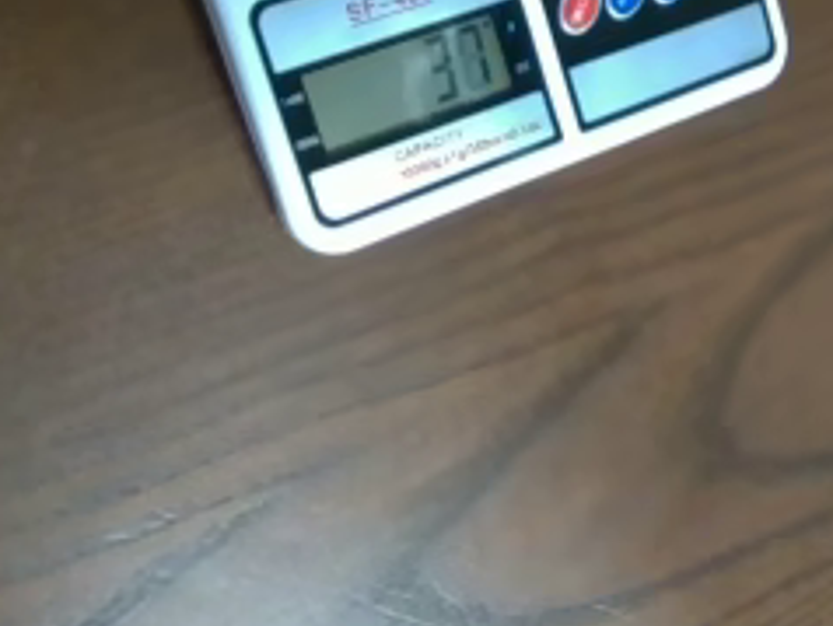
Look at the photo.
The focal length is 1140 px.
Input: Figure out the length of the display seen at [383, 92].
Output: 0.051 m
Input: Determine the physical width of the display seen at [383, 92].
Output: 0.021 m
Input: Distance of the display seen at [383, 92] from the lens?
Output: 0.273 m
